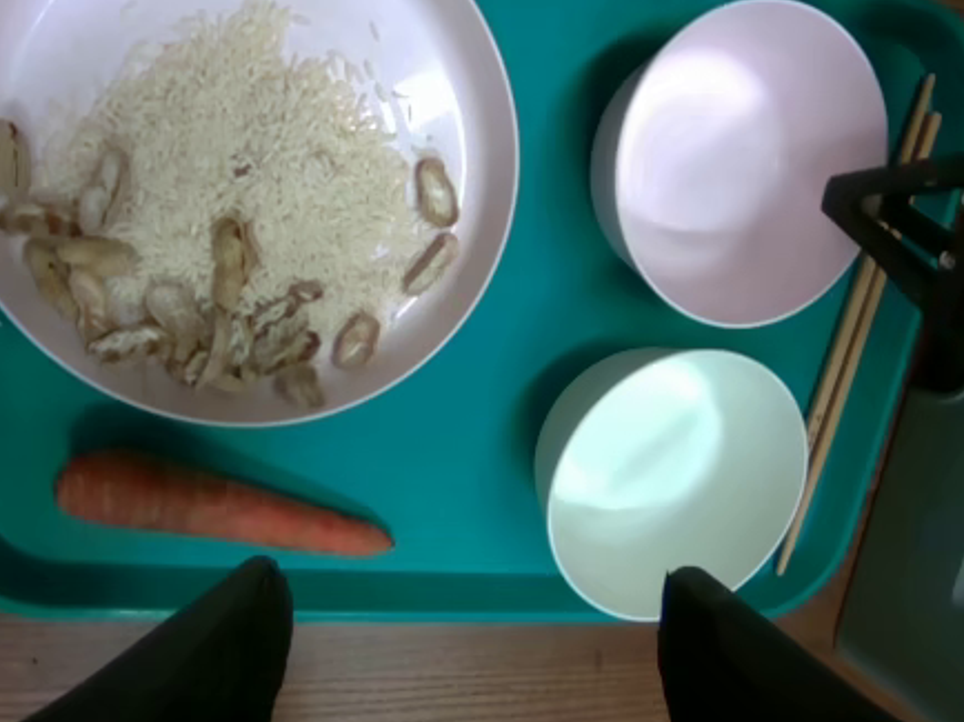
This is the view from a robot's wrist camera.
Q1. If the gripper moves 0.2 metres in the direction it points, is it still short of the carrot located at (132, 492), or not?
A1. no

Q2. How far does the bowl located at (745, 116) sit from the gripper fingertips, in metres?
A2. It measures 0.26 metres.

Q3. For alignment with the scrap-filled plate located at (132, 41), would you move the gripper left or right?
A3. Left!

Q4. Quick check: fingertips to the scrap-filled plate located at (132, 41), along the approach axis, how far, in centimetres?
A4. 18 centimetres or so.

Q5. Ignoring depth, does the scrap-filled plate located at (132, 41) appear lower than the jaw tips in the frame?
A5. No.

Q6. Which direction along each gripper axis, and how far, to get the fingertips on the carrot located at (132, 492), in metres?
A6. Measured from the fingertips in the gripper's frame, the carrot located at (132, 492) lies 0.12 metres left, 0.08 metres down and 0.13 metres forward.

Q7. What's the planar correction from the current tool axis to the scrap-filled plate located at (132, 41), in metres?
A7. The gripper should go 0.11 metres left and 0.06 metres up.

